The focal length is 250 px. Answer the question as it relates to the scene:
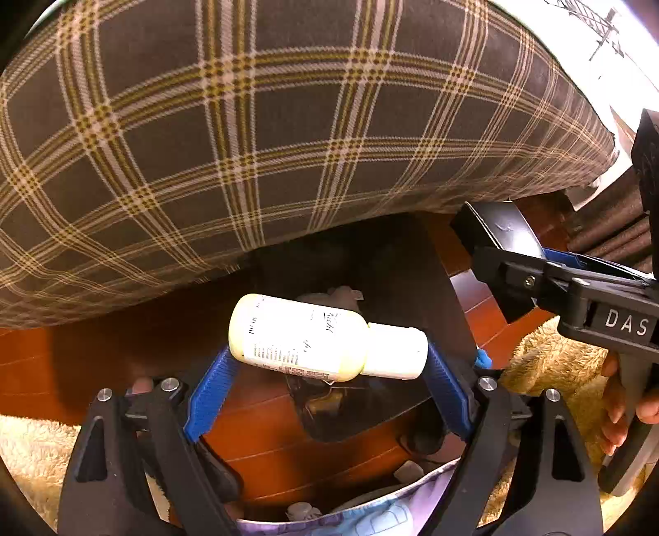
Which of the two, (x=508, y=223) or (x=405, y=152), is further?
(x=508, y=223)

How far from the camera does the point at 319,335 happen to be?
0.089 meters

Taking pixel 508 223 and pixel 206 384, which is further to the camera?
pixel 508 223

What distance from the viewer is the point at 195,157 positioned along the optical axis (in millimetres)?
70

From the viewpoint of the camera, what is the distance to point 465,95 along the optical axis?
7.2 cm

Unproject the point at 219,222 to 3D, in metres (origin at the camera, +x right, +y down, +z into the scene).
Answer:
(-0.054, -0.021, 0.114)

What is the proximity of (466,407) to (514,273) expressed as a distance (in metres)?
0.060

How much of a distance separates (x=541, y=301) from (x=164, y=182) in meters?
0.152

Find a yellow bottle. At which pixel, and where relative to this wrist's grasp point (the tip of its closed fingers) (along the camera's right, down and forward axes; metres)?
(300,335), offset (-0.010, -0.010, -0.042)

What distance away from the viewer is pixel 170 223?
9.9 cm

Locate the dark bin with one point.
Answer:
(436,288)

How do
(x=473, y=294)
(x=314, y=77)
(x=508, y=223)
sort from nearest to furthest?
(x=314, y=77), (x=508, y=223), (x=473, y=294)

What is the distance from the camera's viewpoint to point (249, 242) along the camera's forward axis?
0.146 m

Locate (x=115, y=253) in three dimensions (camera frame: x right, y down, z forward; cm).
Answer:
(-11.6, -0.7, 10.1)

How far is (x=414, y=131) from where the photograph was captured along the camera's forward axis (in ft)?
0.289

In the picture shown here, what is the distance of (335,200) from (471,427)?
115 mm

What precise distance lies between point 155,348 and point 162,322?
0.167 feet

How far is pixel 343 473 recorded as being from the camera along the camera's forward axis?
35.1 centimetres

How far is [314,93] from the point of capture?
6.2 centimetres

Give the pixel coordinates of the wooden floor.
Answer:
(74,363)
